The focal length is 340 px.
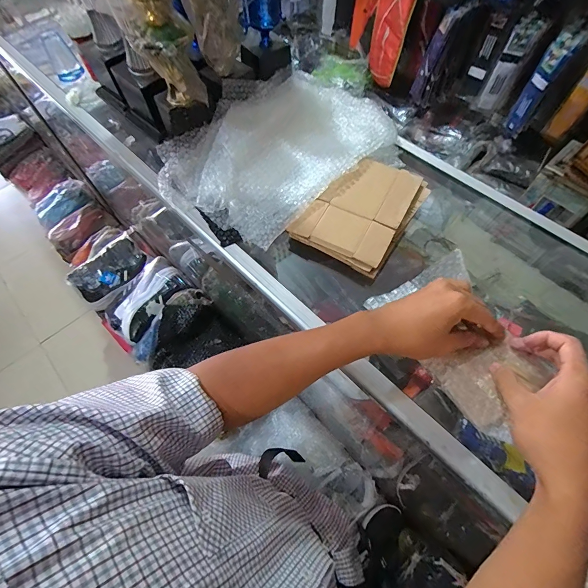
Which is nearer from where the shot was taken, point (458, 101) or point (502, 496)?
point (502, 496)

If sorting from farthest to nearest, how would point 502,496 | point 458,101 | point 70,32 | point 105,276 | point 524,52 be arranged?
point 458,101
point 524,52
point 105,276
point 70,32
point 502,496

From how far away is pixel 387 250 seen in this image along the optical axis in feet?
1.763

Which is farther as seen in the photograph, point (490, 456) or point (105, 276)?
point (105, 276)

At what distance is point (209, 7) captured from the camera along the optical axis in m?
0.516

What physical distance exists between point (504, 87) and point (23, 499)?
210.9 cm

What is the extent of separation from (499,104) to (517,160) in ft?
0.946

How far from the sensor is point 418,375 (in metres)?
0.613

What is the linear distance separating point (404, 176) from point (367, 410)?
2.414 ft

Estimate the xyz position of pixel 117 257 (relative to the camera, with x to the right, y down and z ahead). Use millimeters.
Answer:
(-634, -130, 1211)

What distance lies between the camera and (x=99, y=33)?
0.680 meters

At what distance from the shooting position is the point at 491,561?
0.319 m

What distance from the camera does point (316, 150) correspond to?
24.86 inches

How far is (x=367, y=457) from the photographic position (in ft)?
3.398

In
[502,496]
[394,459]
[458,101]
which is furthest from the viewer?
[458,101]

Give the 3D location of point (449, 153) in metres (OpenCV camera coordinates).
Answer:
(0.832, -0.756, 1.806)

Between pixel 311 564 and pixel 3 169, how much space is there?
2.602 metres

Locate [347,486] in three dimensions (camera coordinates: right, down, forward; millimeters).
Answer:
(160, 579, 1010)

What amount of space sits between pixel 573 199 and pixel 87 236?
2.240 m

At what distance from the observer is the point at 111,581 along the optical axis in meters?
0.200

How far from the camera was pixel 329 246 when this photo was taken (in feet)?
1.755

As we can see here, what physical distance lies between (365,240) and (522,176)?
1.639m
